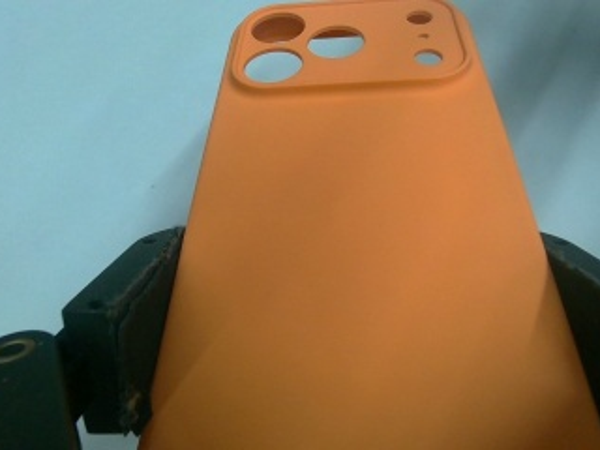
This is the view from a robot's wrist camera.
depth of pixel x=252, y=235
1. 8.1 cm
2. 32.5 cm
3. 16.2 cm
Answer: 1
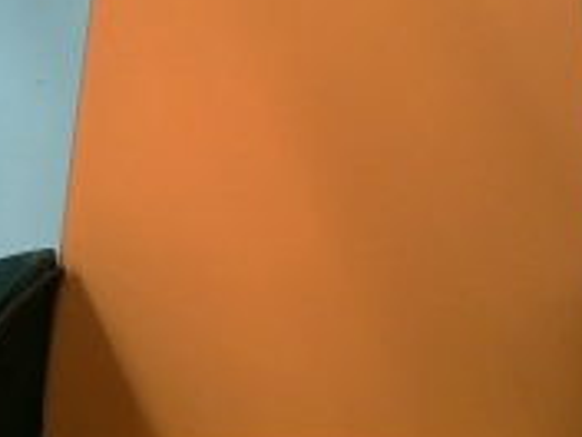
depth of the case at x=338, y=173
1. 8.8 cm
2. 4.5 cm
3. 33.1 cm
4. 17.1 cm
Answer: 1
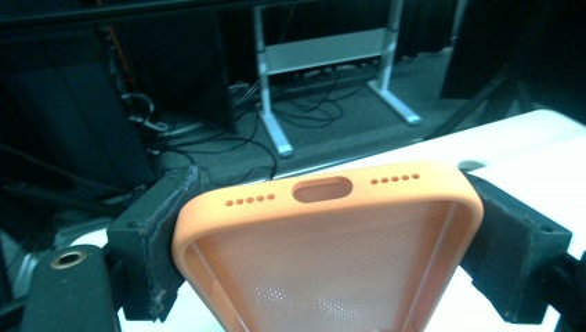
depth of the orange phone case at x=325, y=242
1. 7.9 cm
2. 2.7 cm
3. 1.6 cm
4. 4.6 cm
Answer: 1
